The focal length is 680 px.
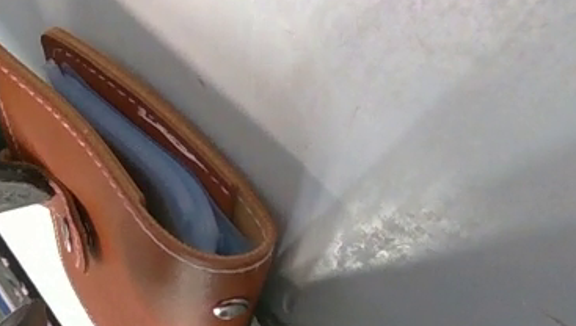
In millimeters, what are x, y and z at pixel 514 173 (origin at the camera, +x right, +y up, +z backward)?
(26, -2, -87)

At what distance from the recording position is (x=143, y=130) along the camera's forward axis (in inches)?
5.27

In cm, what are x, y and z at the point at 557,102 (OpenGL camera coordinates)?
(2.8, 0.6, -7.9)

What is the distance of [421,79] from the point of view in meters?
0.091

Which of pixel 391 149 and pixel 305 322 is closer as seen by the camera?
pixel 391 149

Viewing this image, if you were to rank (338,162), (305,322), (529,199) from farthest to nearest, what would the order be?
(305,322) → (338,162) → (529,199)

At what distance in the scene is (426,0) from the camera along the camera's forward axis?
3.36 inches

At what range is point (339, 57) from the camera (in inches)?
3.90

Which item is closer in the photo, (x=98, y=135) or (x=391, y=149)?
(x=391, y=149)

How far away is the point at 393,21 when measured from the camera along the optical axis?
0.295ft

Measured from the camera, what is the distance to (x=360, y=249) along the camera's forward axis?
0.113 m

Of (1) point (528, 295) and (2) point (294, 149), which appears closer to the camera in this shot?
(1) point (528, 295)

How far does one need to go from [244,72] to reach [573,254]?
0.056 m

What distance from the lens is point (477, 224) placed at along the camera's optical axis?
3.69 inches

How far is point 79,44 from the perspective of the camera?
14.1 cm

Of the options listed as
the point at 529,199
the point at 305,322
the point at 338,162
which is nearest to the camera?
the point at 529,199

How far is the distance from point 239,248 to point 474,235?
0.044 m

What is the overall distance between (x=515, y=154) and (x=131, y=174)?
2.93 inches

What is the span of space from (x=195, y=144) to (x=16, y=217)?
0.168 meters

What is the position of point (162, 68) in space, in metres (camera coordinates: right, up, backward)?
(-0.025, 0.018, -0.133)

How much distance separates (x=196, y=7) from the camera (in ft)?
0.384
